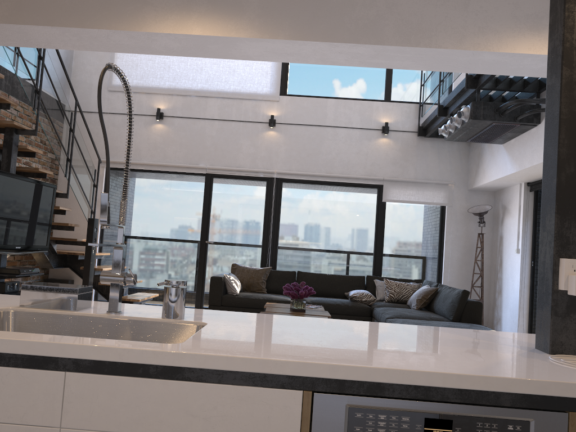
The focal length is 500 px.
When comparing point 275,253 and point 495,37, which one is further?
point 275,253

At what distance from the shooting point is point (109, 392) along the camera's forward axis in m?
1.20

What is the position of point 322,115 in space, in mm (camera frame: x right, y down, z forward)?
(523, -1641, 7536)

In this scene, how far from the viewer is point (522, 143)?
5613mm

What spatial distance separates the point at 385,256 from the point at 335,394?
253 inches

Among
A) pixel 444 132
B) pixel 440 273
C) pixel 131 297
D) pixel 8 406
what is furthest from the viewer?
pixel 440 273

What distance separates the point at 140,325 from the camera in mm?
1683

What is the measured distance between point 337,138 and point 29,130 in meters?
4.18

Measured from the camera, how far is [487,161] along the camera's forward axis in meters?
6.67

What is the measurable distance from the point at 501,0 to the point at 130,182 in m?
5.98

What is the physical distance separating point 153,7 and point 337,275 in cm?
467

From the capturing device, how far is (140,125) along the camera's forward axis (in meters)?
7.61

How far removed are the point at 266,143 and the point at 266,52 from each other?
14.3ft

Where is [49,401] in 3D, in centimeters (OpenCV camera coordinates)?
(-58, 43, 120)

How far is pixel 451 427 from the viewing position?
1.18 metres

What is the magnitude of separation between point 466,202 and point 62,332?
669 cm

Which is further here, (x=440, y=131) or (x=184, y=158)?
(x=184, y=158)

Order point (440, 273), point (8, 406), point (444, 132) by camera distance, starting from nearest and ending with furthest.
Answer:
point (8, 406), point (444, 132), point (440, 273)

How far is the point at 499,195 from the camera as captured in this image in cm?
721

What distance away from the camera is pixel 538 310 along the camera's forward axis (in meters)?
1.61

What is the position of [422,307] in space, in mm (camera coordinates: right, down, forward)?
(1605, 997, 5941)

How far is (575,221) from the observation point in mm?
1538
